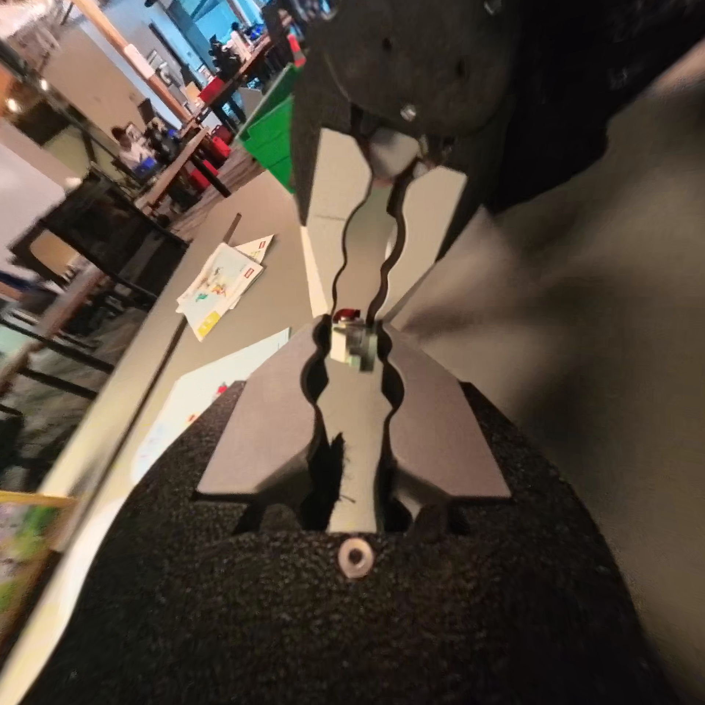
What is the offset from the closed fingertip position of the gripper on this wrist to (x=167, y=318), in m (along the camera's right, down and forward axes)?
(-0.307, -0.041, 0.339)

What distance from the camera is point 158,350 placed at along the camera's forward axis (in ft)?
1.458

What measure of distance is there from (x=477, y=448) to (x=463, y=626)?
0.123 ft

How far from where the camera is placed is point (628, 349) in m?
0.139

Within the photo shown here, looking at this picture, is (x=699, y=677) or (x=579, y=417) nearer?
(x=699, y=677)

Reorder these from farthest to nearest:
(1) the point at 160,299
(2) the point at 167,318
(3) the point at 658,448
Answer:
(1) the point at 160,299 > (2) the point at 167,318 > (3) the point at 658,448

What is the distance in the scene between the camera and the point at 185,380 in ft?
1.141

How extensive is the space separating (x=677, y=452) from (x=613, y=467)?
0.022m

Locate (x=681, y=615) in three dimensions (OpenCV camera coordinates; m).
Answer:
(0.106, 0.085, 0.095)

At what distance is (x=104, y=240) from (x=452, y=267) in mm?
2126

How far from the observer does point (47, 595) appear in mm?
277

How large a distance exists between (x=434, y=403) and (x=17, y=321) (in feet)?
20.422

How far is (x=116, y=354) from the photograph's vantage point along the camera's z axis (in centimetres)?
303.6

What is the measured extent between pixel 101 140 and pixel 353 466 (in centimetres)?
716.1

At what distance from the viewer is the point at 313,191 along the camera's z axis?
136 millimetres

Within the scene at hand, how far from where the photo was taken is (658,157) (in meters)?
0.178

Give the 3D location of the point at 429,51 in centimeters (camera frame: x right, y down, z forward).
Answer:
(3.0, -11.5, 11.3)

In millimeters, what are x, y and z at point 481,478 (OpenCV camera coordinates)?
(29, 28, 66)

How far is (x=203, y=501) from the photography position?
0.062m

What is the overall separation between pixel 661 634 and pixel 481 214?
0.242 metres

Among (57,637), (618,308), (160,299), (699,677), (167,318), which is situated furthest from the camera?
(160,299)

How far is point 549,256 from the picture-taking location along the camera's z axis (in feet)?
0.603

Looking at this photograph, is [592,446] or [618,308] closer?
[592,446]

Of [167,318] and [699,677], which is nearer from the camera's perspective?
[699,677]

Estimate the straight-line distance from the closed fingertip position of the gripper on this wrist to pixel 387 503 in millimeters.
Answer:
99

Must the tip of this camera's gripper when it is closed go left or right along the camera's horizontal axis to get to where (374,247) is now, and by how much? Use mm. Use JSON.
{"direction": "right", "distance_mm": 21}

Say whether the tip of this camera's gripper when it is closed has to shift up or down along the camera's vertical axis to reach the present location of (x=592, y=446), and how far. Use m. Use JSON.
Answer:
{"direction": "down", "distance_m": 0.056}
